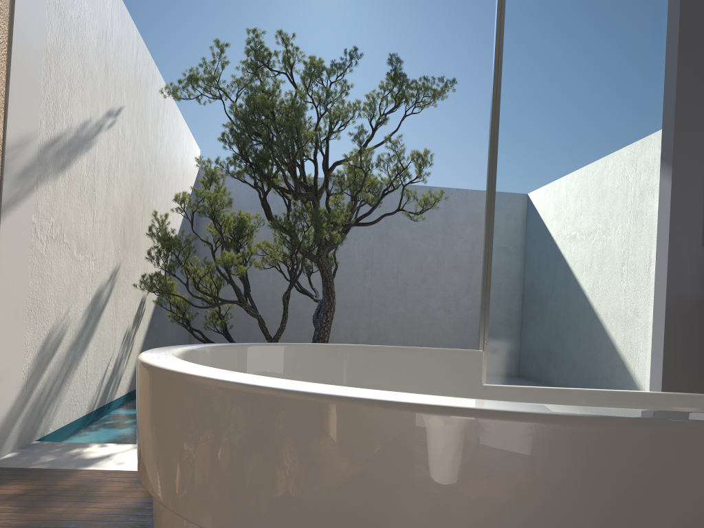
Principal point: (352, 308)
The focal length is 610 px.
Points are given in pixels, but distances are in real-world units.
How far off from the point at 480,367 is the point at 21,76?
2736mm

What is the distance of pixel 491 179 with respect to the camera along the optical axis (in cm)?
301

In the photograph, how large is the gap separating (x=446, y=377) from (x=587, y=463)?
86 cm

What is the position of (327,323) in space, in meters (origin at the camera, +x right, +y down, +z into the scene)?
(-0.23, 0.15, 5.80)

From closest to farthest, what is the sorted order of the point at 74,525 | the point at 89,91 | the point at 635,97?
the point at 74,525 < the point at 635,97 < the point at 89,91

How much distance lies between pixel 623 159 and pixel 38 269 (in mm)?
3104

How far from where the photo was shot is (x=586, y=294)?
10.1ft

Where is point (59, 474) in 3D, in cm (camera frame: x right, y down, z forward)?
(-129, 74, 268)

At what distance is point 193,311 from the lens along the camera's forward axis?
860 centimetres

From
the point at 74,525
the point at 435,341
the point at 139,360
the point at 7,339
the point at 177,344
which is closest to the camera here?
the point at 139,360

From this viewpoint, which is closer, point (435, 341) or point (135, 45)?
point (135, 45)

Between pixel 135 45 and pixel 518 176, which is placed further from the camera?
pixel 135 45

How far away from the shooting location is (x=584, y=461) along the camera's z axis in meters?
0.41

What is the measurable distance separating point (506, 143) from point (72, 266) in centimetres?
265

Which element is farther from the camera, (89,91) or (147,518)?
(89,91)

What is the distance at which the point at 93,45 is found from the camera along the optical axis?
12.8 feet

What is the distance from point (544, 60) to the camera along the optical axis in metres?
3.06

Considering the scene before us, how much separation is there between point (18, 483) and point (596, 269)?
2838 millimetres

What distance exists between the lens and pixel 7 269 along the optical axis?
287cm

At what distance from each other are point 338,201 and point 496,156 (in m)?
3.41

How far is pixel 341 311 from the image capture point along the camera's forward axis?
29.0 ft

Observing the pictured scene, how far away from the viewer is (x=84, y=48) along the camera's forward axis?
147 inches

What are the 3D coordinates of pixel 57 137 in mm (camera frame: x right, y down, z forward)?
(-1641, -952, 3388)
